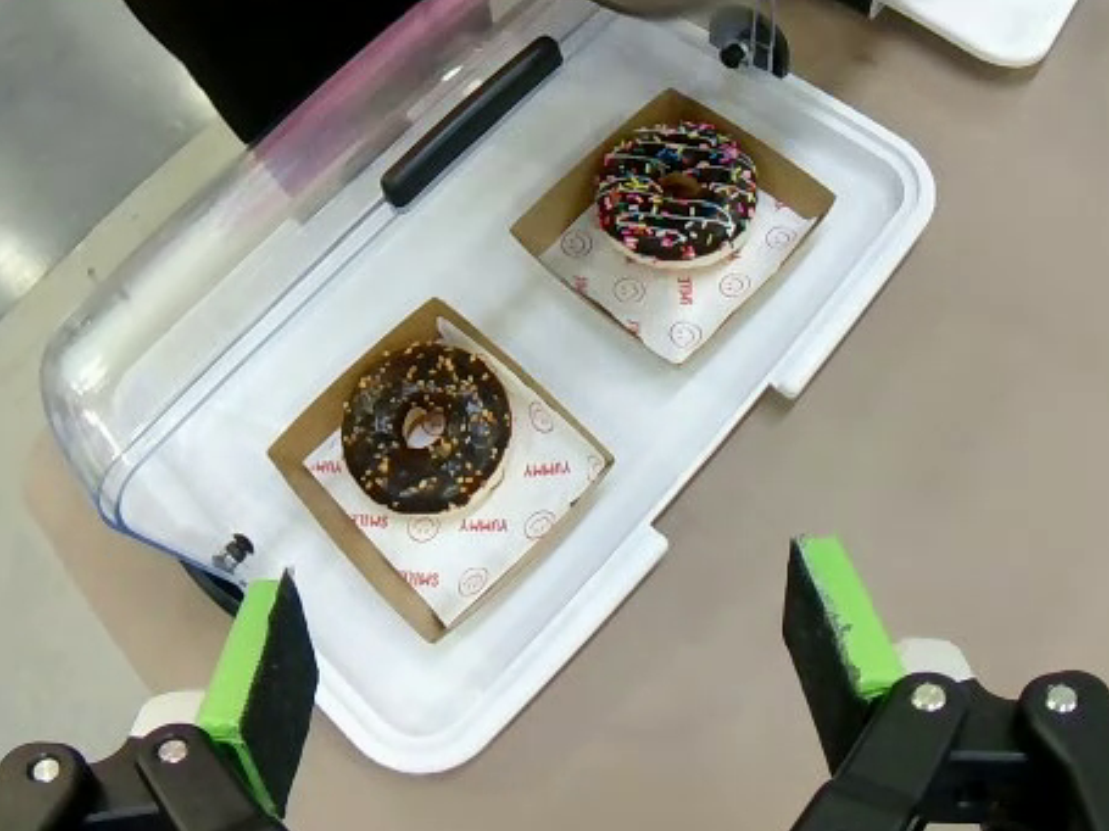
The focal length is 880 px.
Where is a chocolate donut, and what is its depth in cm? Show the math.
Pixel: (427, 381)
Opposite edges: (342, 427), (510, 427)
Size in the image = 510 - 342 = 168 px
Real size ~ 9.1 cm
Depth = focal length * real size / size in the image = 880 * 9.1 / 168 = 47.7 cm
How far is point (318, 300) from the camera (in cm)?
53.0
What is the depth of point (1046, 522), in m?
0.412
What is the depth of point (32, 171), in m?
1.897
